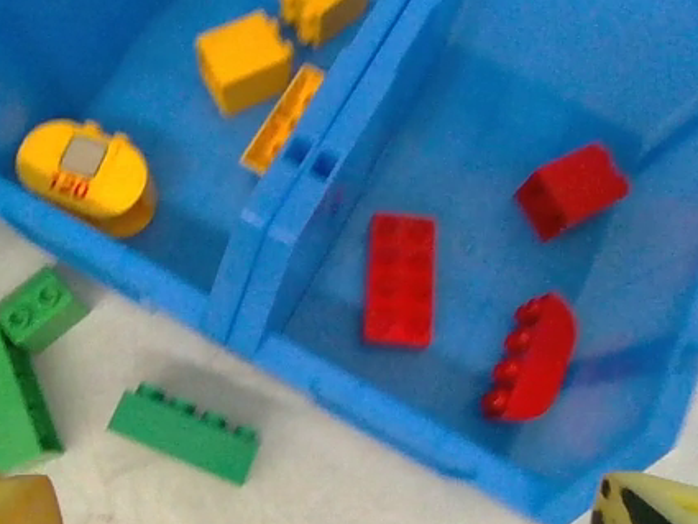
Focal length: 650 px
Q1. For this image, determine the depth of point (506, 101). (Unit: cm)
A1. Point (506, 101) has a depth from the camera of 37.1 centimeters.

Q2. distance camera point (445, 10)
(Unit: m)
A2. From the viewpoint of this photo, point (445, 10) is 0.294 meters away.

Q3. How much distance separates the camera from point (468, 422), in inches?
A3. From the viewpoint of this photo, point (468, 422) is 12.5 inches away.

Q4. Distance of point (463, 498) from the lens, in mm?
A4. Point (463, 498) lies at roughly 309 millimeters from the camera.

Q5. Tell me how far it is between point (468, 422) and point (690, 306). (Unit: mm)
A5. Straight-line distance, point (468, 422) to point (690, 306): 122 millimeters.

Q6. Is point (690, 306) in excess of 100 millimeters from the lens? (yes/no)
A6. yes

